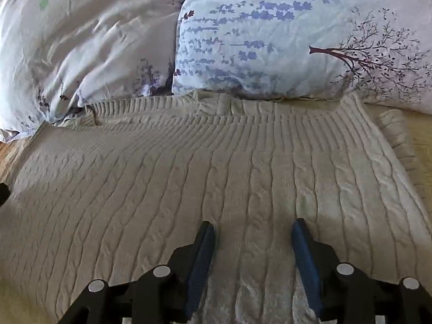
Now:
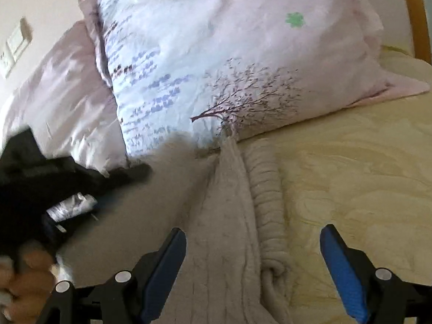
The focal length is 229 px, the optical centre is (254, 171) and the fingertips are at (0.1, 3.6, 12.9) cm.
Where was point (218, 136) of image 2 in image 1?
[332, 85]
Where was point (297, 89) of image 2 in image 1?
out of view
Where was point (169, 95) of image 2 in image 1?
[291, 6]
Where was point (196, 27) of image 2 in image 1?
out of view
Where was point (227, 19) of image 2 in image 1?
out of view
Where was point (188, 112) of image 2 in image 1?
[309, 39]
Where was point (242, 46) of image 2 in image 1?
[403, 5]
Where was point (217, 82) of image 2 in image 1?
[364, 24]
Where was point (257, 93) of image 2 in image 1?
[401, 61]
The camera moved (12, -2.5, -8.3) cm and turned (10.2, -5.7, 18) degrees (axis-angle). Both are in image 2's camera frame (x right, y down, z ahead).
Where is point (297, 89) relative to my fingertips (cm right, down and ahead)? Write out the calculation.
Same point in image 1: out of view, so can't triangulate
Estimated depth ≈ 25.5 cm
Right of the camera ≈ 5.0 cm
Down from the camera ≈ -9.7 cm
From the fingertips = (right, down, depth) − fingertips = (5.0, -9.7, 25.5) − (0.1, 3.6, 12.9) = (4.9, -13.3, 12.6) cm
Between the fingers? no
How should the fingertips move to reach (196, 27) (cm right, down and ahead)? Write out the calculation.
Same point in image 1: out of view, so can't triangulate
Estimated depth ≈ 24.1 cm
Right of the camera ≈ -7.4 cm
Down from the camera ≈ -18.1 cm
From the fingertips = (right, down, depth) − fingertips = (-7.4, -18.1, 24.1) − (0.1, 3.6, 12.9) = (-7.5, -21.7, 11.2) cm
Between the fingers? no
